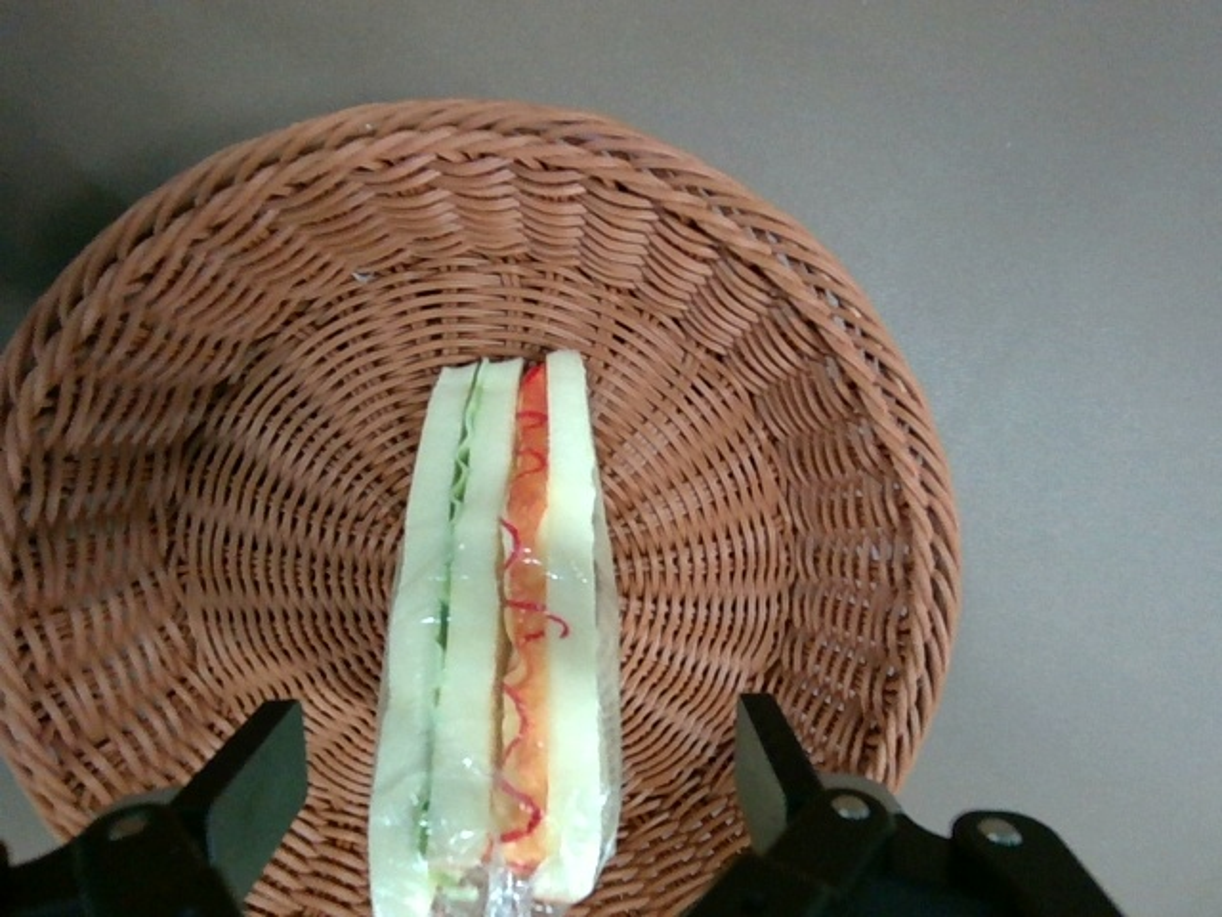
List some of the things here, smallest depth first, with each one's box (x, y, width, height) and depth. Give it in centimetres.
1. wrapped sandwich: [369, 352, 250, 565], 16.2 cm
2. brown wicker basket: [0, 101, 959, 814], 24.4 cm

